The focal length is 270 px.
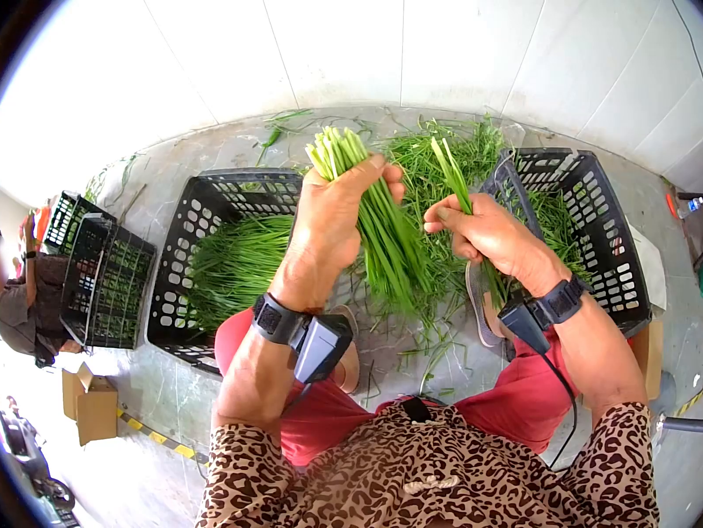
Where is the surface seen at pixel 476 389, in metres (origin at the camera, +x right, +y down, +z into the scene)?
(0.321, 0.329, 0.596)

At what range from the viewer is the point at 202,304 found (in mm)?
666

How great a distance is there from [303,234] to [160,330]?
0.582 metres

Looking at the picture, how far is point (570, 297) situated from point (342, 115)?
3.089 feet

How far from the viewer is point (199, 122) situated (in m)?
0.966

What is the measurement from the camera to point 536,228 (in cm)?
42.6

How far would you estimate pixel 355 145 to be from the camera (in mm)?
228

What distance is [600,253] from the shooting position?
50.2cm

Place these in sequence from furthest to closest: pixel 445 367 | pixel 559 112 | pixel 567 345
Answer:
pixel 559 112 > pixel 445 367 > pixel 567 345

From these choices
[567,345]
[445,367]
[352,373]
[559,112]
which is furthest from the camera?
[559,112]

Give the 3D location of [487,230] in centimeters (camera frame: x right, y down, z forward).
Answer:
(12.9, -3.3, 23.3)

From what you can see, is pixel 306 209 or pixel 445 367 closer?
pixel 306 209

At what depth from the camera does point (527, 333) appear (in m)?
0.234

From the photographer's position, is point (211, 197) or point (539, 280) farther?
point (211, 197)

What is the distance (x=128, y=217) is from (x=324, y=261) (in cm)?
122.0

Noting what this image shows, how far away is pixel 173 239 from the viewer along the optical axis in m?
0.562

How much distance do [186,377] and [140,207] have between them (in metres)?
0.751

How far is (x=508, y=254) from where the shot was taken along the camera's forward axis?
22.4 centimetres

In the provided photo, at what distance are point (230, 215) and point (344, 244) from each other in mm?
654

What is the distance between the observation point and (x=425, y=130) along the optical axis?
840 millimetres

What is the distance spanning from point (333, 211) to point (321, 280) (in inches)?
2.44

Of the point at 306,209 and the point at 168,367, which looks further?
the point at 168,367

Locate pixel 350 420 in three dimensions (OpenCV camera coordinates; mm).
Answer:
(-6, 239, 365)
